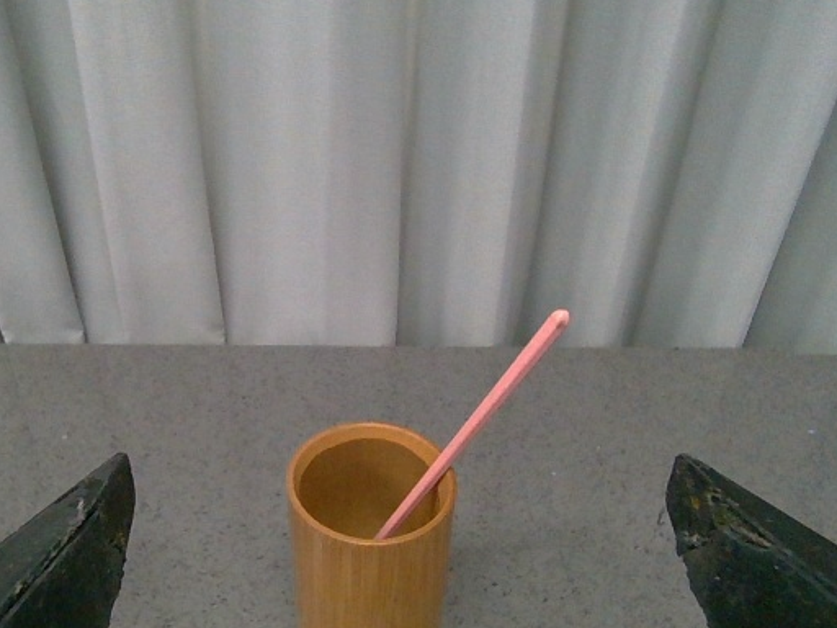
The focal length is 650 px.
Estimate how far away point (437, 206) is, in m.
0.610
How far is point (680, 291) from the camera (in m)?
0.666
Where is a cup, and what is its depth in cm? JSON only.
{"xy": [371, 594], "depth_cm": 29.0}
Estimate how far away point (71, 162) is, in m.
0.569
